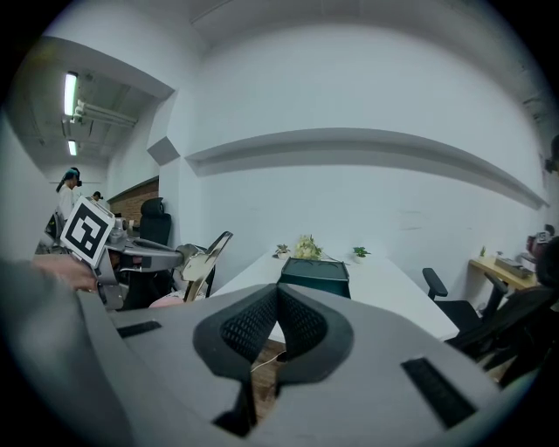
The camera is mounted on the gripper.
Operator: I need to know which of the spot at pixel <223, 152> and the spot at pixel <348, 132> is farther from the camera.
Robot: the spot at pixel <223, 152>
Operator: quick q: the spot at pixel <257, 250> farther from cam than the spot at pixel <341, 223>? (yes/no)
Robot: yes
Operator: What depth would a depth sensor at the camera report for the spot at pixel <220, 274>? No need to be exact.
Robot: 1084mm
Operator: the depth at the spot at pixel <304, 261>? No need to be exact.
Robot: 570mm
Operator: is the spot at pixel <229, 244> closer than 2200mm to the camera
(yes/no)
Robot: yes
